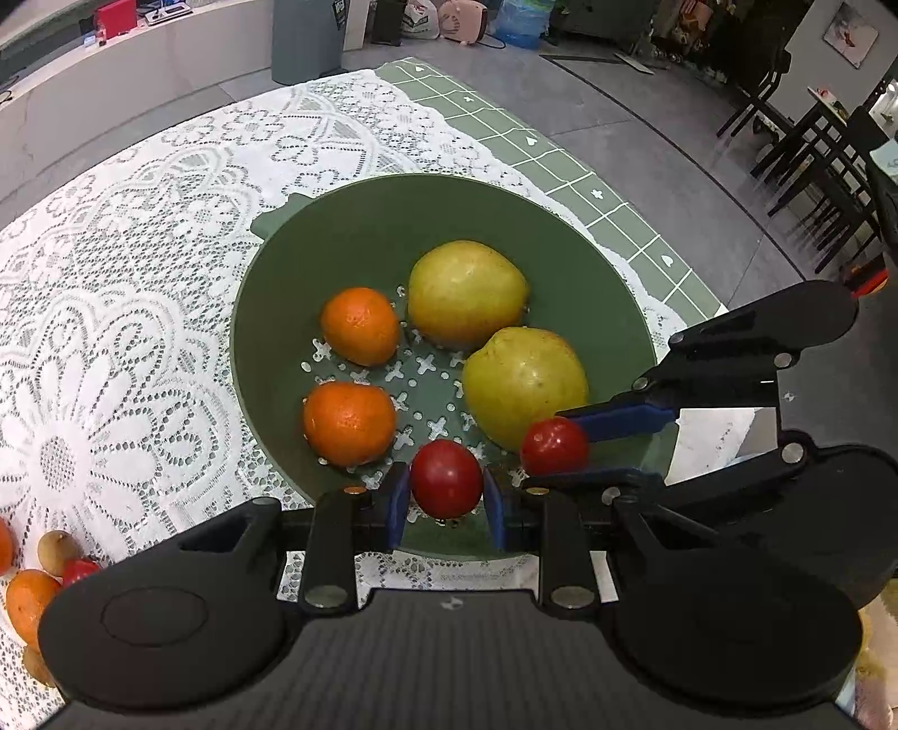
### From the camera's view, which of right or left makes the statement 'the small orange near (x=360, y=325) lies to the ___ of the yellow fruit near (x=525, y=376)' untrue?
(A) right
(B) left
A

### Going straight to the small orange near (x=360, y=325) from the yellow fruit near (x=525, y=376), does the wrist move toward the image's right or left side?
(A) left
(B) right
A

